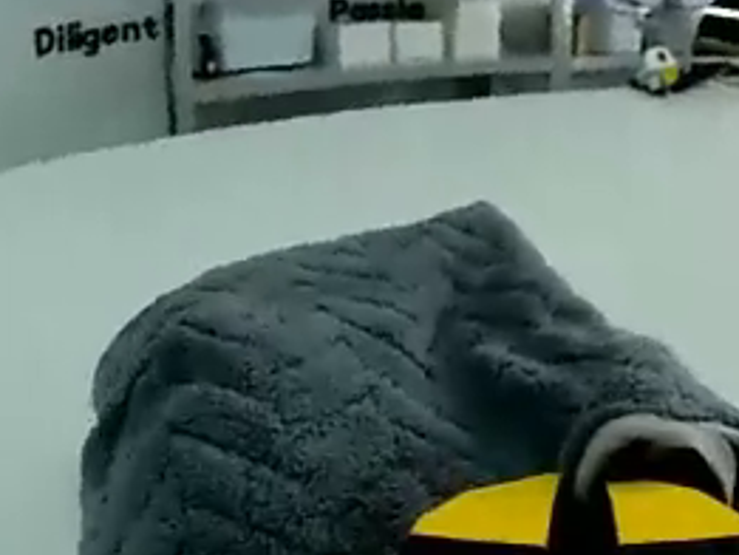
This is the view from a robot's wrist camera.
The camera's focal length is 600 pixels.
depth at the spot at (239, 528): 11.2 cm.
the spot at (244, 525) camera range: 11.3 cm.
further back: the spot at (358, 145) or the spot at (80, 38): The spot at (80, 38).
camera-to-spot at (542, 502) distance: 10.0 cm.
